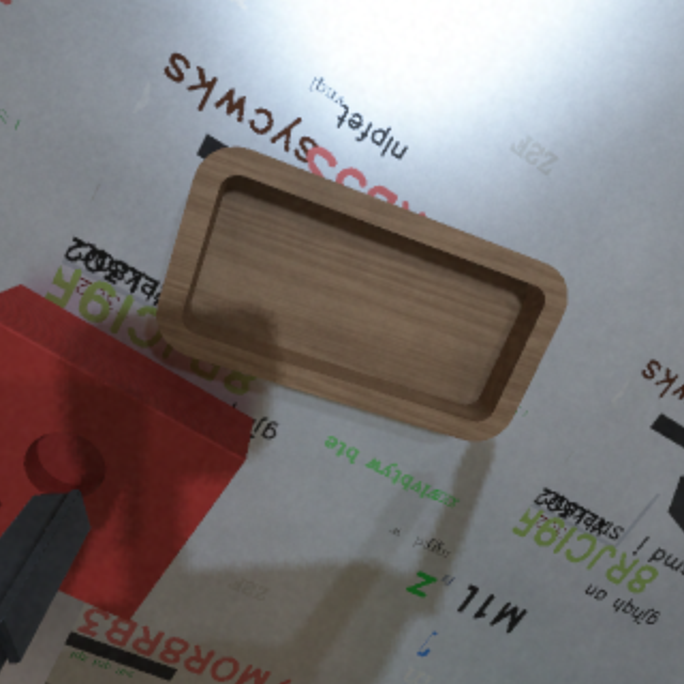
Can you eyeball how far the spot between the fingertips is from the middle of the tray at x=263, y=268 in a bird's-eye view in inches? 0.8
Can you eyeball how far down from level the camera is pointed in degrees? 71
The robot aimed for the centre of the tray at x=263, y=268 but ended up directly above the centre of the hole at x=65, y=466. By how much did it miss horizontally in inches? 3.4
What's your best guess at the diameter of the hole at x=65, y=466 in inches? 0.8
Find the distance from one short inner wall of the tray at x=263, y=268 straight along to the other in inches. 3.5
